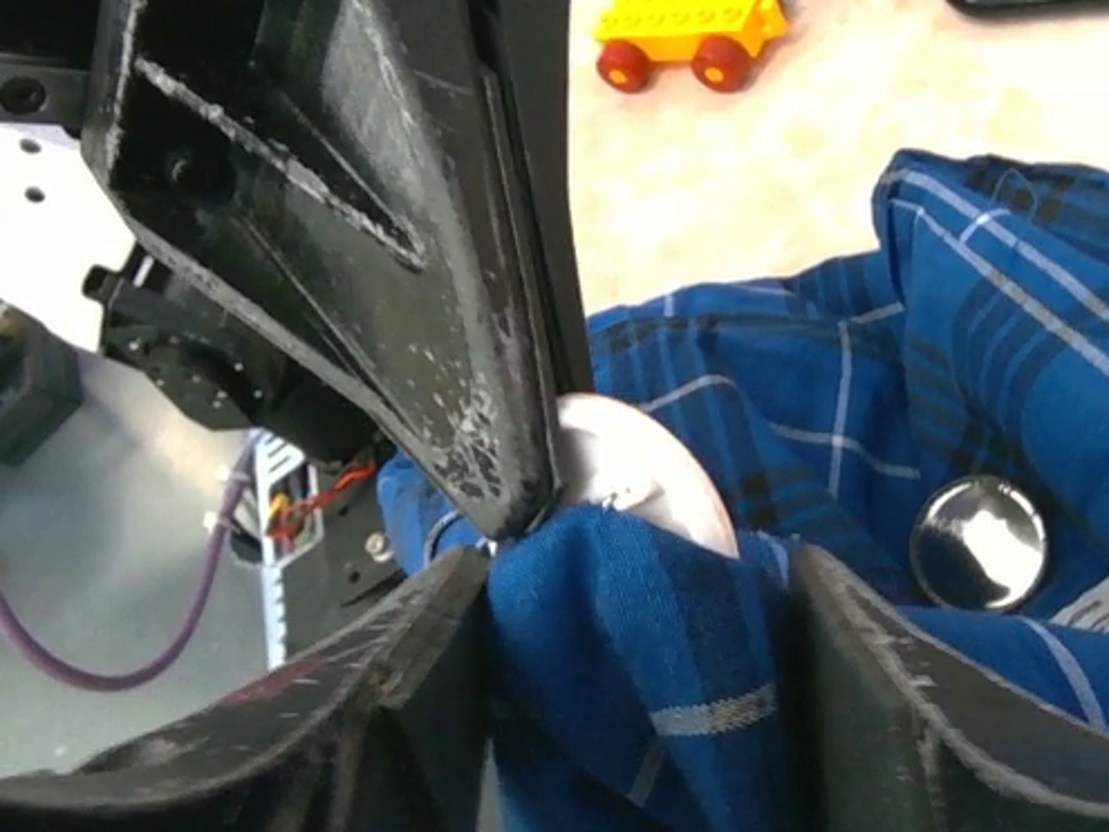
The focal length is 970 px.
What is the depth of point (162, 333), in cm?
37.8
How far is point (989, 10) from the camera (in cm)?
41.2
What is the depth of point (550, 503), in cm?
12.8
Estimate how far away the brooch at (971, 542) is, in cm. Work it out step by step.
Physical size ≈ 4.0 cm
Endpoints: (912, 542), (1047, 542)
Apparent size = 1047 − 912 = 135 px
Depth = focal length × physical size / apparent size = 970 × 4.0 / 135 = 28.7 cm
